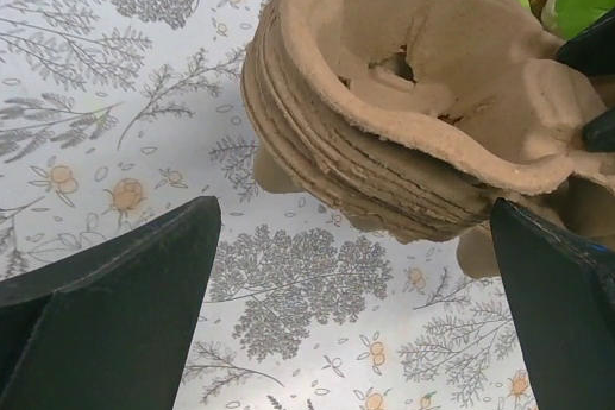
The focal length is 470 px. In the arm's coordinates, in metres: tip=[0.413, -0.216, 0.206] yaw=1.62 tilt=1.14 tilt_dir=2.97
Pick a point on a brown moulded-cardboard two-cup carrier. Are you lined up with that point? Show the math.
Brown moulded-cardboard two-cup carrier: at (409, 101)
Spot straight below the gripper: (347, 211)
Error right in the image ≈ 0.032 m
Error up in the image ≈ 0.047 m
Image right, in the arm's axes = (cos(yaw), sin(yaw)) = (cos(1.62), sin(1.62)) = (-0.049, 0.999)
Image up, in the arm's axes = (-sin(yaw), cos(yaw)) = (-0.999, -0.049)
Move = error right · image right + error up · image up = 0.032 · (-0.049, 0.999) + 0.047 · (-0.999, -0.049) = (-0.049, 0.030) m
Goal = tip + move = (0.413, -0.216) + (-0.049, 0.030) = (0.364, -0.186) m
Length of the move = √((-0.049)² + 0.030²) = 0.057 m
Lined up (within 0.02 m)? 0.057 ≥ 0.02, so no
